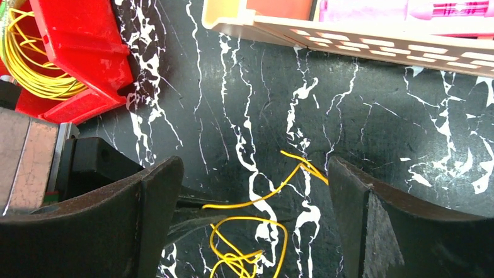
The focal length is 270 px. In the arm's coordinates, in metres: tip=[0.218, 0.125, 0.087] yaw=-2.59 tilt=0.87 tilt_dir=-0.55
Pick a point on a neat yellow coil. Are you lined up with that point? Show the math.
Neat yellow coil: pixel (56, 87)
Where the gripper would land if it went straight down: (302, 141)
Error right in the picture ≈ -0.253 m
Error up in the picture ≈ 0.047 m
Picture right, in the arm's axes = (cos(yaw), sin(yaw)) = (cos(-2.59), sin(-2.59)) = (-0.852, -0.524)
Picture up, in the arm's axes = (-sin(yaw), cos(yaw)) = (0.524, -0.852)
Move = error right × picture right + error up × picture up = -0.253 × (-0.852, -0.524) + 0.047 × (0.524, -0.852) = (0.240, 0.093) m
Target = tip + move = (0.218, 0.125) + (0.240, 0.093) = (0.458, 0.218) m
Distance to move = √(0.240² + 0.093²) = 0.257 m
Lined up (within 0.02 m)? 0.257 ≥ 0.02, so no
